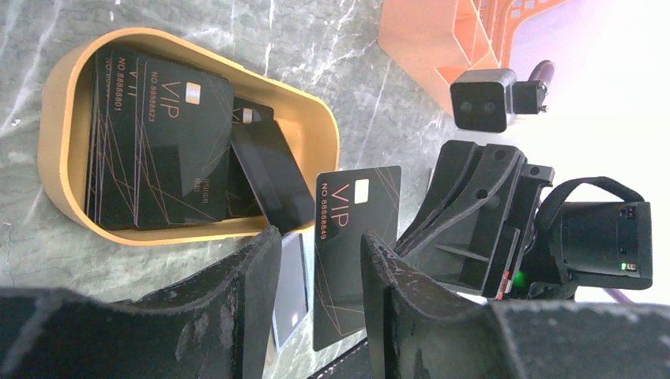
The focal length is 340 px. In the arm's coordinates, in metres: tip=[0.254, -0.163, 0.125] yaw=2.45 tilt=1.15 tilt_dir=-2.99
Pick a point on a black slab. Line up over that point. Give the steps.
Black slab: pixel (272, 178)
Spot straight below the gripper: (320, 231)
Gap right in the picture ≈ 0.064 m (as if seen from straight overhead; perspective puts the point's pixel left of the landing spot)
Gap up in the picture ≈ 0.013 m
Picture right, in the arm's axes = (cos(yaw), sin(yaw)) = (cos(2.45), sin(2.45)) = (-0.770, 0.638)
Picture up, in the arm's axes = (-sin(yaw), cos(yaw)) = (-0.638, -0.770)
Move = gap right * picture right + gap up * picture up = 0.064 * (-0.770, 0.638) + 0.013 * (-0.638, -0.770) = (-0.058, 0.031) m
Target = tip + move = (0.254, -0.163) + (-0.058, 0.031) = (0.196, -0.132) m
Distance to move = sqrt((-0.058)^2 + 0.031^2) = 0.066 m
Lined up before moving (within 0.02 m)? 0.066 >= 0.02, so no
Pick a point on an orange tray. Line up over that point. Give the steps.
Orange tray: pixel (55, 118)
Spot straight below the gripper: (320, 231)
Gap right in the picture ≈ -0.065 m
Gap up in the picture ≈ 0.047 m
Picture right, in the arm's axes = (cos(yaw), sin(yaw)) = (cos(2.45), sin(2.45)) = (-0.770, 0.638)
Picture up, in the arm's axes = (-sin(yaw), cos(yaw)) = (-0.638, -0.770)
Move = gap right * picture right + gap up * picture up = -0.065 * (-0.770, 0.638) + 0.047 * (-0.638, -0.770) = (0.020, -0.078) m
Target = tip + move = (0.254, -0.163) + (0.020, -0.078) = (0.274, -0.241) m
Distance to move = sqrt(0.020^2 + (-0.078)^2) = 0.081 m
Lined up before moving (within 0.02 m)? 0.081 >= 0.02, so no
